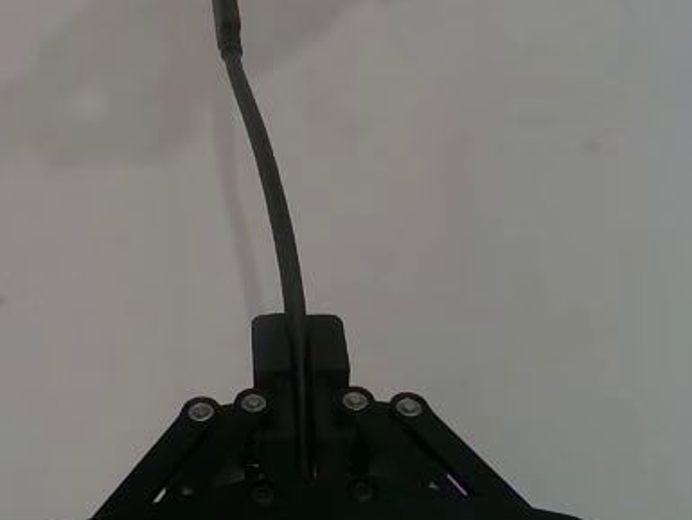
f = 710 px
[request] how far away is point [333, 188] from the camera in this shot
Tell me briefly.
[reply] About 232 mm.
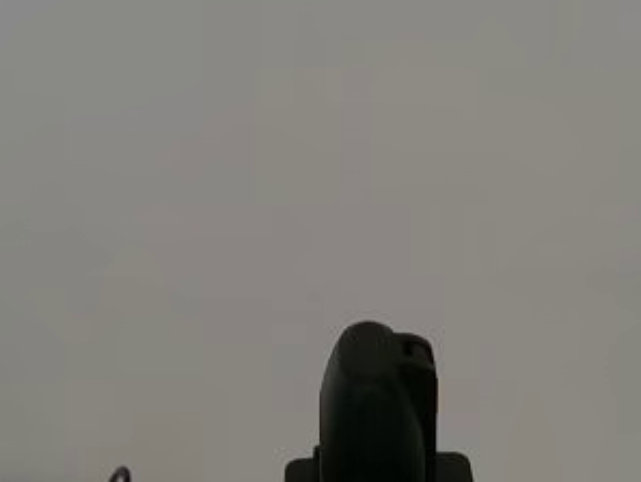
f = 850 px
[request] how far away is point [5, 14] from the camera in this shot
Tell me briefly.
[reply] About 507 mm.
